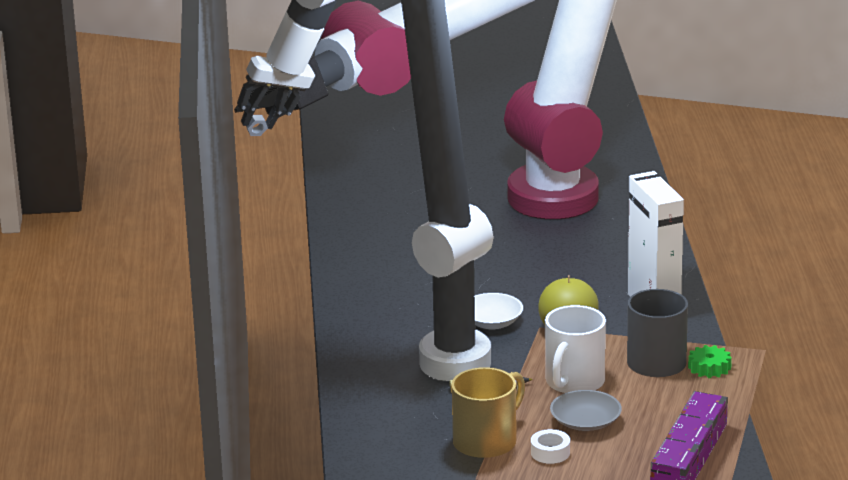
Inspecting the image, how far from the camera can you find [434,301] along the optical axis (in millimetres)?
3336

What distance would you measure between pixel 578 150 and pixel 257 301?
143.1cm

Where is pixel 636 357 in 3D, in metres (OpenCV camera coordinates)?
(0.276, 0.153, 3.352)

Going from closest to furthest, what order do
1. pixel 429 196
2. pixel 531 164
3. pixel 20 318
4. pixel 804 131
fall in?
pixel 429 196 < pixel 531 164 < pixel 20 318 < pixel 804 131

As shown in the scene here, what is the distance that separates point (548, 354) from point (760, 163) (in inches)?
90.02

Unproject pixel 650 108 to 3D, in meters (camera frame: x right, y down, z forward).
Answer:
(0.508, -0.295, 5.777)

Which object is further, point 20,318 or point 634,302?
point 20,318

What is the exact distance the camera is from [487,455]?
3.188 meters

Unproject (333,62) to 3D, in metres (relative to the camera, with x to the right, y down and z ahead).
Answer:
(-0.126, -0.247, 3.582)

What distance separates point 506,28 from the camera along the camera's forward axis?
4.396m

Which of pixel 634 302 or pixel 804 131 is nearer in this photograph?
pixel 634 302

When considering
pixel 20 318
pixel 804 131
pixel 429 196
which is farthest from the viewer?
pixel 804 131

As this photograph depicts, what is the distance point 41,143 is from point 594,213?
1.859m

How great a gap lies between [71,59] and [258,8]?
820 mm

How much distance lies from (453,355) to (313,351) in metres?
1.522

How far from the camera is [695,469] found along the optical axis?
10.250 ft

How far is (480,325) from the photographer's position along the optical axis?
11.341ft

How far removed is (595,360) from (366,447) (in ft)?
1.058

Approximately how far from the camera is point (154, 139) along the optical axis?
5696 millimetres

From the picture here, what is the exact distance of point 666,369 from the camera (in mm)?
3347

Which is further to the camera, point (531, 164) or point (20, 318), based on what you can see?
point (20, 318)

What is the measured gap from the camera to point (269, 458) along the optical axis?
14.820 ft

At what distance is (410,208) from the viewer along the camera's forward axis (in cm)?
380.1
